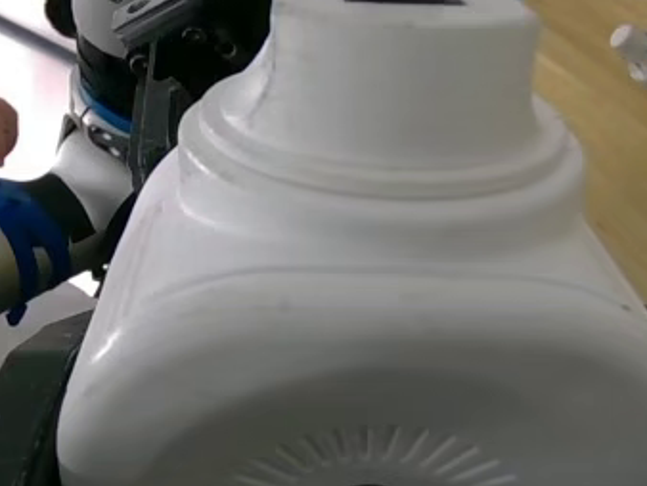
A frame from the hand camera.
Pixel [389, 249] is how far from the camera? Round it.
=> about 0.06 m
How far is it from pixel [542, 217] over to pixel [284, 249]? Round it.
=> about 0.02 m
Pixel [473, 353] is less than 0.08 m from camera, true? Yes or no?
=> yes
How far is pixel [362, 316] from me, looking through this camera? Round it.
=> about 0.06 m
How far does the camera sit from pixel [284, 249]? Round it.
=> about 0.06 m
What's the z-distance of pixel [542, 217] from the camera? Round it.
=> about 0.06 m
Depth reading at pixel [144, 220]? Round it.
=> about 0.07 m
How far from the camera would you say pixel [134, 270] is? Round it.
=> about 0.07 m
